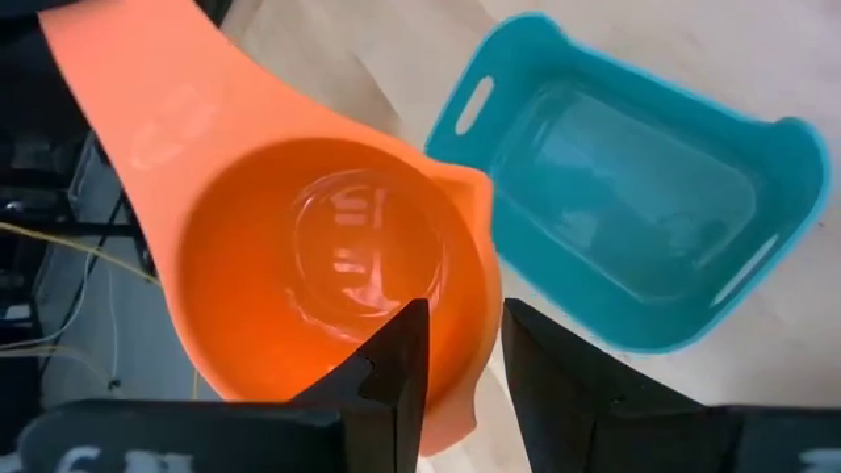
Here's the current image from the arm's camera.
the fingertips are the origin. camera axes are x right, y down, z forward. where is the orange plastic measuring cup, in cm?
(-4.3, -2.4, 1.2)

